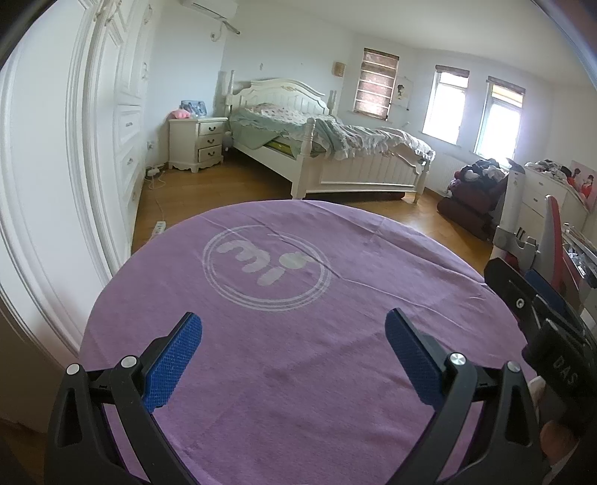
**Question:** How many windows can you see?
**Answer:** I can see three windows.

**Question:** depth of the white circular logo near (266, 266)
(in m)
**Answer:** 0.27 m

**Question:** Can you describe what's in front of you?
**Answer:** My two gripper fingers with blue pads are over an empty purple cloth with a pale circular logo, and beyond it are a bed, a small chest of drawers and some windows.

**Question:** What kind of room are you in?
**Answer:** I'm in a bedroom with white furniture and a wooden floor.

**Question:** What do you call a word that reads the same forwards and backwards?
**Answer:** It's called a palindrome.

